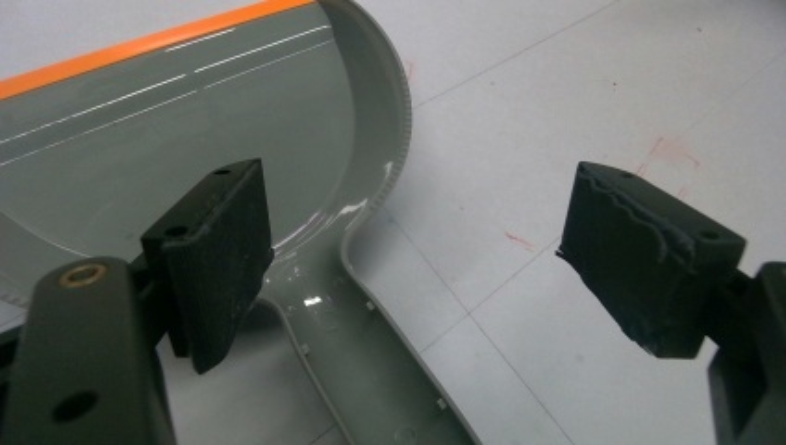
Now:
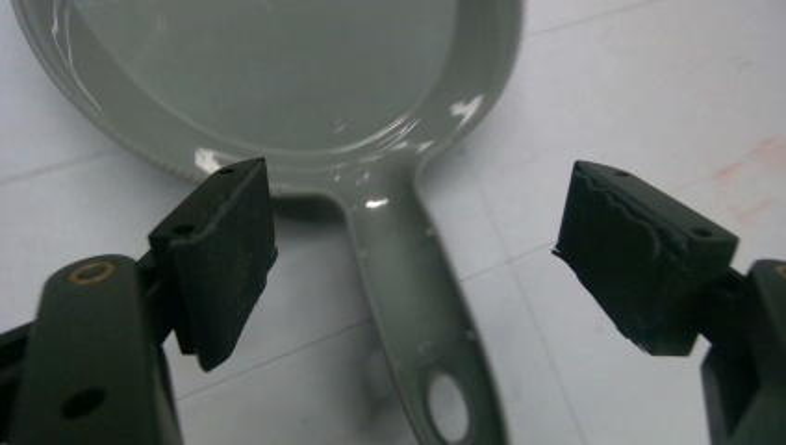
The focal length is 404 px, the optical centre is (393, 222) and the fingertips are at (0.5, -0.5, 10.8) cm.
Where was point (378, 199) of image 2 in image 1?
[313, 297]
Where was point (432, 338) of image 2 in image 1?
[407, 419]
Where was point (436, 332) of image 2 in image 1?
[410, 413]
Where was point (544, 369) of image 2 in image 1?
[540, 419]
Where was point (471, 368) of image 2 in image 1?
[454, 441]
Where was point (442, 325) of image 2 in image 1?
[413, 403]
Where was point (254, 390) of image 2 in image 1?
out of view
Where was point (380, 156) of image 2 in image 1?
[307, 246]
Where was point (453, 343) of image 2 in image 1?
[428, 419]
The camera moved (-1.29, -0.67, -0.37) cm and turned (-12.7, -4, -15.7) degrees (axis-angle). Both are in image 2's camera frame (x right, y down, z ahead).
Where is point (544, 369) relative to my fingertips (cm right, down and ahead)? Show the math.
Same point in image 1: (540, 419)
Lens distortion: small
Without the rotation = (540, 419) rotated by (12.7, 4, 15.7) degrees = (514, 354)
Disparity in x = 514 − 544 = -30 px
Pixels from centre = 514 − 393 = 121 px
Depth = (focal length × move right − pixels from centre × move ahead) ÷ disparity = (404 × (-1.29) − 121 × (-0.37)) ÷ (-30) = (-521.16 − (-44.77)) ÷ (-30) = -476.39 ÷ (-30) = 15.9 cm
Right of the camera = (x − centre x) × depth ÷ focal length = (544 − 393) × 15.9 ÷ 404 = 5.9 cm
Down from the camera = (y − centre y) × depth ÷ focal length = (369 − 222) × 15.9 ÷ 404 = 5.8 cm
From the fingertips = (right, down, depth) − fingertips = (5.9, 5.8, 15.9) − (0.5, -0.5, 10.8) = (5.4, 6.3, 5.1) cm
Is that point where the fingertips would close? no
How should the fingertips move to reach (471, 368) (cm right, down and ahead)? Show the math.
Same point in image 1: (454, 441)
Lens distortion: small
Without the rotation = (454, 441) rotated by (12.7, 4, 15.7) degrees = (431, 349)
Disparity in x = 431 − 471 = -40 px
Pixels from centre = 431 − 393 = 38 px
Depth = (focal length × move right − pixels from centre × move ahead) ÷ disparity = (404 × (-1.29) − 38 × (-0.37)) ÷ (-40) = (-521.16 − (-14.06)) ÷ (-40) = -507.1 ÷ (-40) = 12.7 cm
Right of the camera = (x − centre x) × depth ÷ focal length = (471 − 393) × 12.7 ÷ 404 = 2.5 cm
Down from the camera = (y − centre y) × depth ÷ focal length = (368 − 222) × 12.7 ÷ 404 = 4.6 cm
From the fingertips = (right, down, depth) − fingertips = (2.5, 4.6, 12.7) − (0.5, -0.5, 10.8) = (2.0, 5.1, 1.9) cm
Is that point where the fingertips would close? no
